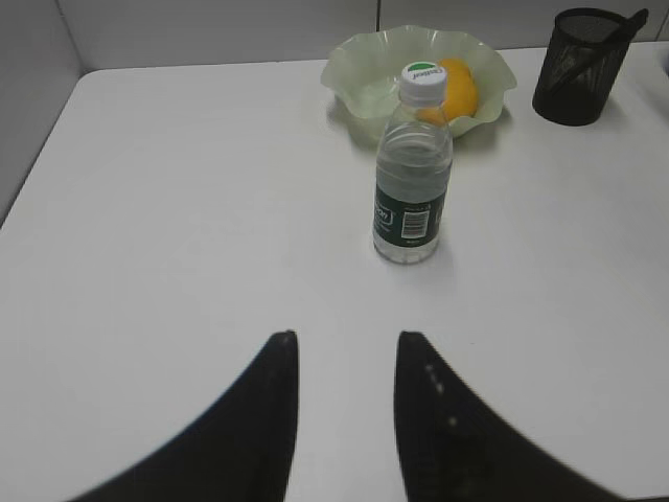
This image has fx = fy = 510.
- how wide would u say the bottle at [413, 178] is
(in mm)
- About 55 mm
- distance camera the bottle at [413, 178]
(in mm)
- About 381 mm
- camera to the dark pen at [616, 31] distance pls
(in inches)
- About 20.9 in
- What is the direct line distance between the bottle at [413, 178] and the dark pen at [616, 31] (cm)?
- About 31.9 cm
